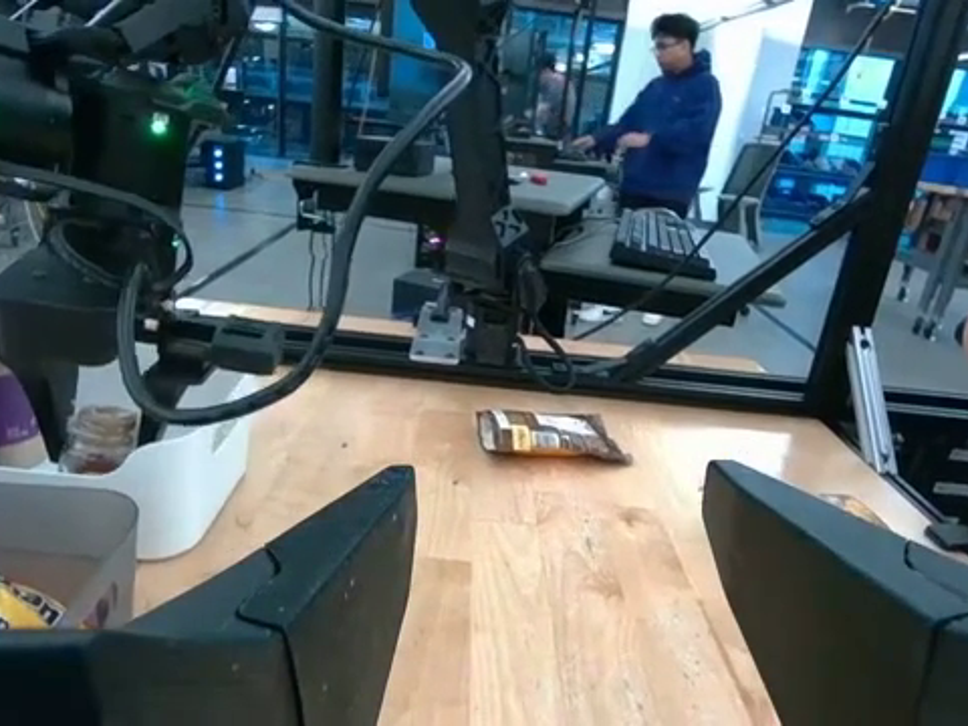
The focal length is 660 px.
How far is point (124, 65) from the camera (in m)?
0.31
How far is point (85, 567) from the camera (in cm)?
29.4
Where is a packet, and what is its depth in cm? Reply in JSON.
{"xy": [519, 432], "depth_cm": 52.7}
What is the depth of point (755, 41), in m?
4.52
